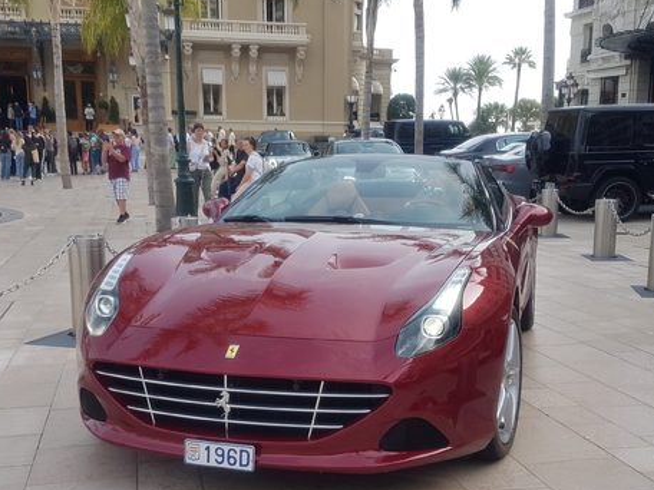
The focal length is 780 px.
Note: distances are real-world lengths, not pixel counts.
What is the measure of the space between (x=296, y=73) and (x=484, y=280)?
40.8 meters

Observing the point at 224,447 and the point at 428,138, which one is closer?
the point at 224,447

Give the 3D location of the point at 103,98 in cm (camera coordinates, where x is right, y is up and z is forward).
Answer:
(-1128, 743, 3976)

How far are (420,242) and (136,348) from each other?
5.17 ft

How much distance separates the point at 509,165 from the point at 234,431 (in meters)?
13.8

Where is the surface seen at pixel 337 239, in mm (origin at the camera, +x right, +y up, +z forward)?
(56, 26, 4106)

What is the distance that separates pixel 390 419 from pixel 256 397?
56cm

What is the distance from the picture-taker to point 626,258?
35.6 feet

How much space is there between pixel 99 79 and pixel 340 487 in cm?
3947

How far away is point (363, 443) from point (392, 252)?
3.51 ft

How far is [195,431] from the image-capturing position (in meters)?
3.29

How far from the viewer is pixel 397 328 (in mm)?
3297

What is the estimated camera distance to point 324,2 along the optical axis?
4317 cm

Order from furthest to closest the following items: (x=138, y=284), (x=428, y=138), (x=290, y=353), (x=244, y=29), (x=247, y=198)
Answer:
(x=244, y=29)
(x=428, y=138)
(x=247, y=198)
(x=138, y=284)
(x=290, y=353)

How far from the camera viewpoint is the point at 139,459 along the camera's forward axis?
395 cm

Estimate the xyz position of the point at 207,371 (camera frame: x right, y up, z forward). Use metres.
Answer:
(-0.49, -0.52, 3.19)

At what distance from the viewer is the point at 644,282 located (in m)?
8.96

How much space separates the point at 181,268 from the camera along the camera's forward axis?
382 centimetres

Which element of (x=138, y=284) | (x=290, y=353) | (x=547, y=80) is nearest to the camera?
(x=290, y=353)

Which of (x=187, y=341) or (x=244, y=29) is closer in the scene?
(x=187, y=341)

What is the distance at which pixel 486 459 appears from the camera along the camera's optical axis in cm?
385

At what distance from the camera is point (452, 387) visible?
329 centimetres

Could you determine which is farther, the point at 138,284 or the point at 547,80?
the point at 547,80
